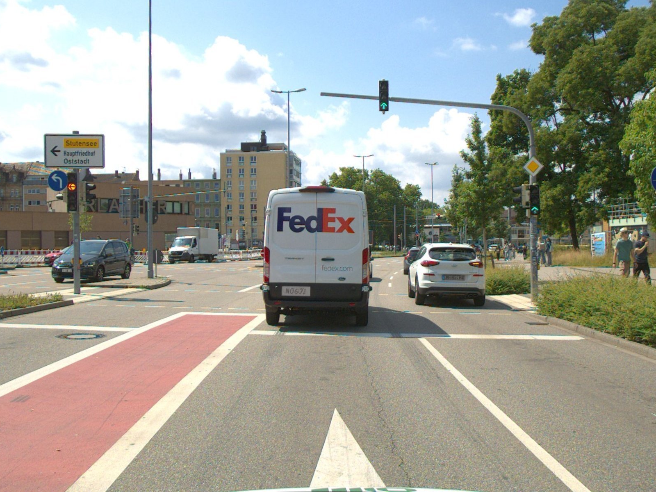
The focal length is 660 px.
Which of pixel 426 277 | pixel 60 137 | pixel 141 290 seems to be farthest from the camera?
pixel 141 290

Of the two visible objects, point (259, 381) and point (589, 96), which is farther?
point (589, 96)

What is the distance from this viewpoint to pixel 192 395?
675 centimetres

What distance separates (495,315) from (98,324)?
8508 millimetres

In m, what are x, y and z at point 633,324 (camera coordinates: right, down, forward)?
(4.80, 1.17, 10.40)

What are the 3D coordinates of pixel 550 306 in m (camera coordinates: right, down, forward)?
(4.92, 1.27, 14.63)

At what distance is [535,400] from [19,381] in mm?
5520

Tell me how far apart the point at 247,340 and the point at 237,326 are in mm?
1742

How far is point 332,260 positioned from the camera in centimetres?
1170

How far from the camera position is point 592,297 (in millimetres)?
12422

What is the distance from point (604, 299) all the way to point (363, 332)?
4.41 metres

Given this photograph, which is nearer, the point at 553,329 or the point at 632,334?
the point at 632,334

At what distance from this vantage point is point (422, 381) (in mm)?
7436

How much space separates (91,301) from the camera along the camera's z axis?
685 inches

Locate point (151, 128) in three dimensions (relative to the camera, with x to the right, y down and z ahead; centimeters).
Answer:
(-732, -464, 2749)

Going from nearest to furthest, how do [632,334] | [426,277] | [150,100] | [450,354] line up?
[450,354] < [632,334] < [426,277] < [150,100]

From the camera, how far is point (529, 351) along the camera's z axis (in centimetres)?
966

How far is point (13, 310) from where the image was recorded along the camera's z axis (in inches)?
538

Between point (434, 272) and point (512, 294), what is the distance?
5.12 meters

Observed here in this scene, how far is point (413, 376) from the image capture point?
7.94 metres

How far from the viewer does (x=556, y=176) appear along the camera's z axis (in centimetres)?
5106

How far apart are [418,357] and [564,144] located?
4338 cm

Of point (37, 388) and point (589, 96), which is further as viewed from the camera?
point (589, 96)
